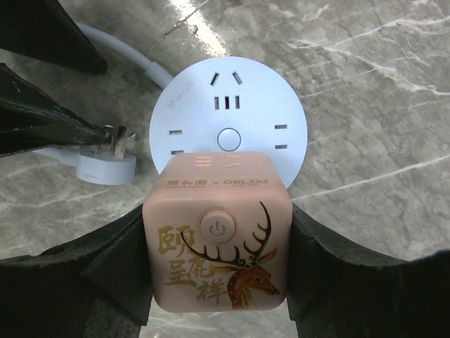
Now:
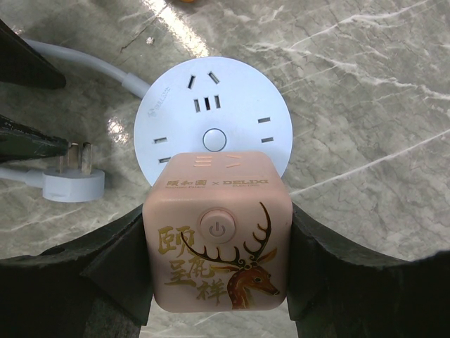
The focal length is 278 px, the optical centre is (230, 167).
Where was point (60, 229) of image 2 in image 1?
[86, 209]
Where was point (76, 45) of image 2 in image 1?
[120, 28]
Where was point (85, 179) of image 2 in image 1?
[118, 163]
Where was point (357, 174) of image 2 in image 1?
[385, 180]
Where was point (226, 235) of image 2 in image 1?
moved
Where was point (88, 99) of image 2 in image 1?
[126, 82]
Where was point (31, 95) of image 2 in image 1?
[71, 74]
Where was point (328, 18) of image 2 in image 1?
[372, 20]
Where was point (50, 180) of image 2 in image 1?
[85, 161]
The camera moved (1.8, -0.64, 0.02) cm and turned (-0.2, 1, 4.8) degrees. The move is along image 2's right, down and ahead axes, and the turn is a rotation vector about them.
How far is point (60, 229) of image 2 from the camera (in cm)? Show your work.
Match in image 1: (86, 209)
Lens distortion: small
Without the rotation = (86, 209) rotated by (0.2, -1, -4.8) degrees = (84, 221)
Disparity in x = 84 - 60 = 24 px
Pixels from centre = 84 - 230 = -146 px
Depth = (focal length · move right - pixels from centre · move ahead) / disparity = (278 · 1.8 - (-146) · 0.02) / 24 = (500.4 - (-2.92)) / 24 = 503.32 / 24 = 21.0 cm
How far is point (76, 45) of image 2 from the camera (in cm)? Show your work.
Match in image 1: (120, 28)
Lens distortion: small
Without the rotation = (120, 28) rotated by (0.2, -1, -4.8) degrees = (103, 36)
Disparity in x = 103 - 76 = 27 px
Pixels from centre = 103 - 230 = -127 px
Depth = (focal length · move right - pixels from centre · move ahead) / disparity = (278 · 1.8 - (-127) · 0.02) / 27 = (500.4 - (-2.54)) / 27 = 502.94 / 27 = 18.6 cm
